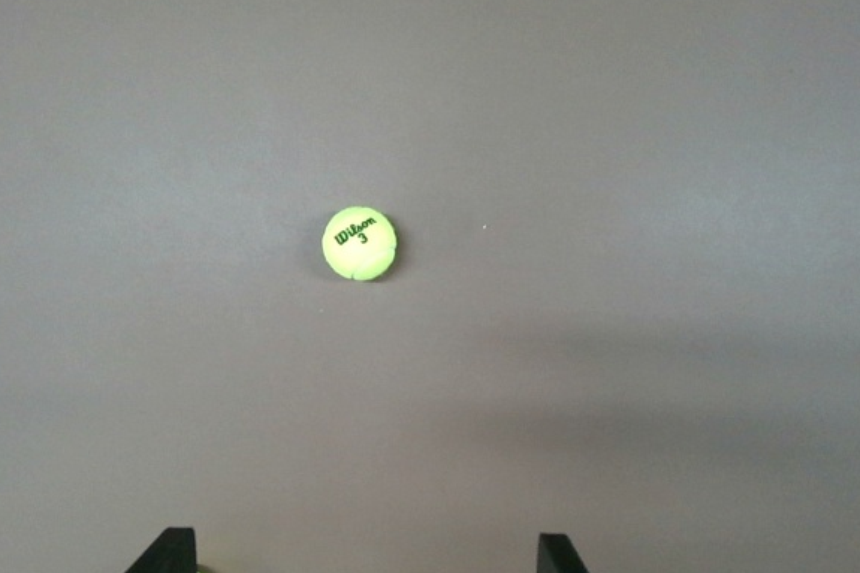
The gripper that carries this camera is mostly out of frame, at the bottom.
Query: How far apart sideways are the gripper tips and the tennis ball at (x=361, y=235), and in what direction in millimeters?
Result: Left 29 mm.
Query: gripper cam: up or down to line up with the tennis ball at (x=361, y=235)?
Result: Up.
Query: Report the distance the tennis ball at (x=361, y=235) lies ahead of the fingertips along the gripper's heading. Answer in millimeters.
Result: 370 mm.
